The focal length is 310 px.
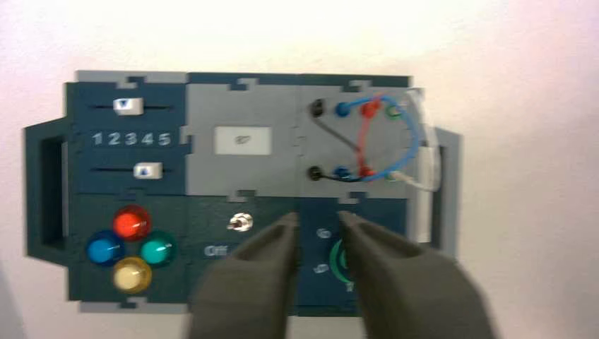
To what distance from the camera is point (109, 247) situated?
9.78 inches

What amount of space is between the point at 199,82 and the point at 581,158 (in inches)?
17.34

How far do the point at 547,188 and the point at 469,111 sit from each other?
0.445 feet

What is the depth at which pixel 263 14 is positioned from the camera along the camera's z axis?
1.140 feet

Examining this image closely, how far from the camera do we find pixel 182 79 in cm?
24.8

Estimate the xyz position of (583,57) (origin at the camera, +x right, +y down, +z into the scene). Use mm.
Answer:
(335, -132, 356)

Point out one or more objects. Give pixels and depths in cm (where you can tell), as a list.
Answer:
- green knob (337, 259)
- toggle switch (241, 223): 25.3 cm
- box (241, 106): 24.8 cm

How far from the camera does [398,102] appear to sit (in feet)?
0.823

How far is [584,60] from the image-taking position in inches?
14.03

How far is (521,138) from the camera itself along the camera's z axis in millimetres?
362

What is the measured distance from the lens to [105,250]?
0.248 m

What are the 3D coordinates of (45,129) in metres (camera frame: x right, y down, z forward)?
(-0.232, -0.037, 0.278)

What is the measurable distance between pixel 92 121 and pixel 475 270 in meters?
0.438

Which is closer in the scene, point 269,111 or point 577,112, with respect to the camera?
point 269,111

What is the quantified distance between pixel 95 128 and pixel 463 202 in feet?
1.279

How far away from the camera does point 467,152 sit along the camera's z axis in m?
0.362

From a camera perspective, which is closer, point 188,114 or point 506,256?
point 188,114
